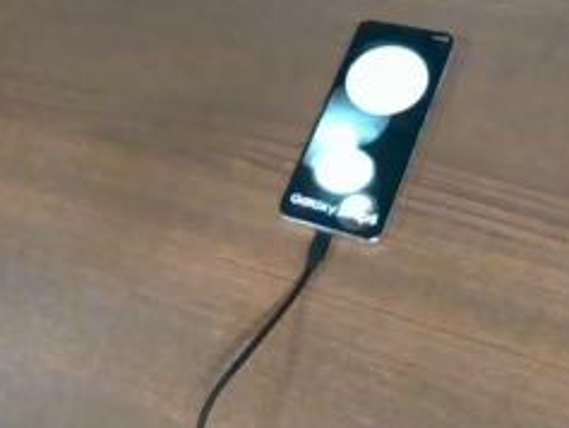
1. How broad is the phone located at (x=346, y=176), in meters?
0.071 meters
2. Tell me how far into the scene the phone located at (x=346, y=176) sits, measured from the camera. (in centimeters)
About 51.6 centimeters from the camera.
